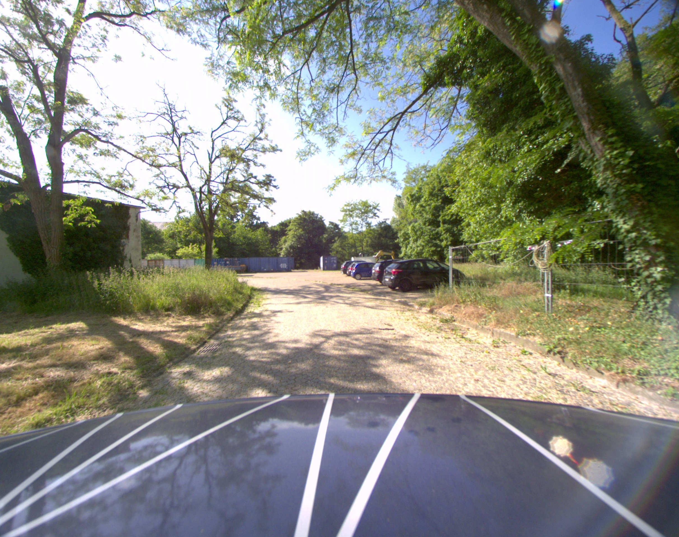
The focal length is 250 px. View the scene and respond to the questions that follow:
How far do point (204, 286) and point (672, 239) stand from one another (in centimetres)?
1083

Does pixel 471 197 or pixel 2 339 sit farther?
pixel 471 197

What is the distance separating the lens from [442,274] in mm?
13154

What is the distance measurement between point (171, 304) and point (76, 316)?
2667 millimetres

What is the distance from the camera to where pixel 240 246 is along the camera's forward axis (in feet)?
204

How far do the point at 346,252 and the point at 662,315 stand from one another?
227 ft

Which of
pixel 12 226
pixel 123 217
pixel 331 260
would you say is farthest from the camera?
pixel 331 260

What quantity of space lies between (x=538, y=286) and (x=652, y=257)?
7458mm

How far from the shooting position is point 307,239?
5966 cm

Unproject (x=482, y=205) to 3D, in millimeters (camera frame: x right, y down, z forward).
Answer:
(9041, -3973, 16283)

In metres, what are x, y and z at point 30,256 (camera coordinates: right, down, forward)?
(-13.41, -0.50, 10.61)

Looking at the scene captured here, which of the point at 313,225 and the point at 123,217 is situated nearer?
the point at 123,217

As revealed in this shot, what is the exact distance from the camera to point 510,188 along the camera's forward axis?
200 inches

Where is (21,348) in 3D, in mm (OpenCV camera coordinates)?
(-6051, 1517, 4649)

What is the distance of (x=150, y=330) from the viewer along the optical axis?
652 cm

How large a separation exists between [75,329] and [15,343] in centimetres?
127

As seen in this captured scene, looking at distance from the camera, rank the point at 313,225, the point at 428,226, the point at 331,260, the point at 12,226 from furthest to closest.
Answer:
the point at 313,225, the point at 331,260, the point at 428,226, the point at 12,226

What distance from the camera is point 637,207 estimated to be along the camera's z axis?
2.68 meters

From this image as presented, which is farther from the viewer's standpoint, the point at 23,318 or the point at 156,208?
the point at 156,208

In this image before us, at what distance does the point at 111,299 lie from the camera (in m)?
7.88

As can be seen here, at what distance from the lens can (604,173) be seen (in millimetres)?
2819

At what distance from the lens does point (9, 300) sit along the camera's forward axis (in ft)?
25.3

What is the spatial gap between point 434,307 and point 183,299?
820cm
